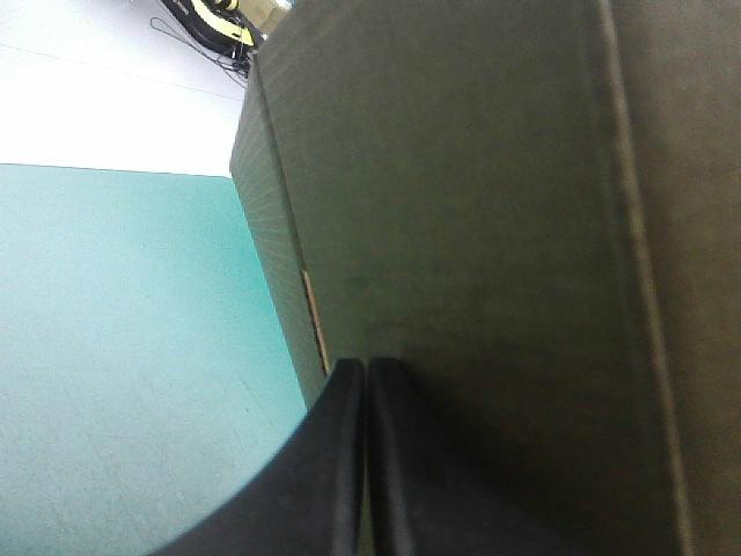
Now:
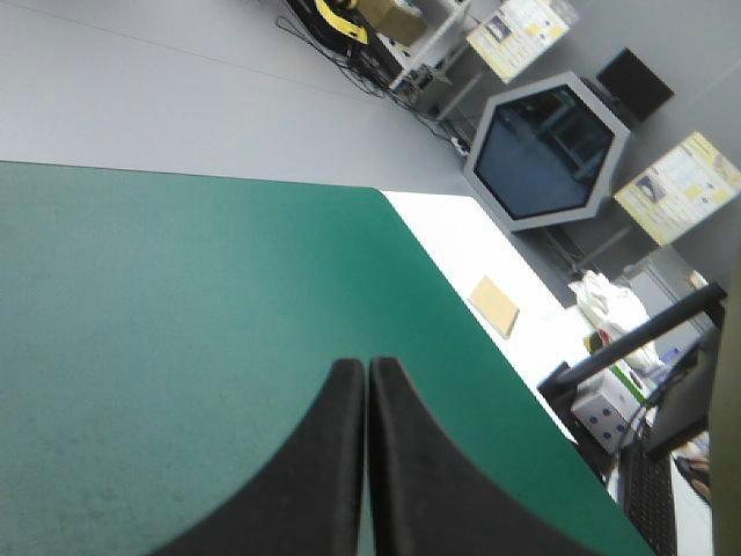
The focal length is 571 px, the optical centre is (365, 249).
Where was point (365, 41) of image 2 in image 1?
[250, 42]
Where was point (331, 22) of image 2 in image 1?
[211, 23]
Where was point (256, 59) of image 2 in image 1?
[129, 62]
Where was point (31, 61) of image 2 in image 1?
out of view
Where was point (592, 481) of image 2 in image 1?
hidden
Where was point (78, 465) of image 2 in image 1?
out of view
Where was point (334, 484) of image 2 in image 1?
on the gripper
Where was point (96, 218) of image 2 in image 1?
out of view
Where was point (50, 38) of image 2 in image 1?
out of view
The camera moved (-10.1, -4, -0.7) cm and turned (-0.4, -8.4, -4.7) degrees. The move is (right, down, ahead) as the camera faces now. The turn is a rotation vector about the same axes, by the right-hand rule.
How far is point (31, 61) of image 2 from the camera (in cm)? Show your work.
Match in image 1: out of view, so can't triangulate
Estimated depth ≈ 197.3 cm
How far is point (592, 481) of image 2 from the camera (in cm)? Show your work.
Match in image 1: hidden, so can't triangulate
Estimated depth ≈ 84.1 cm
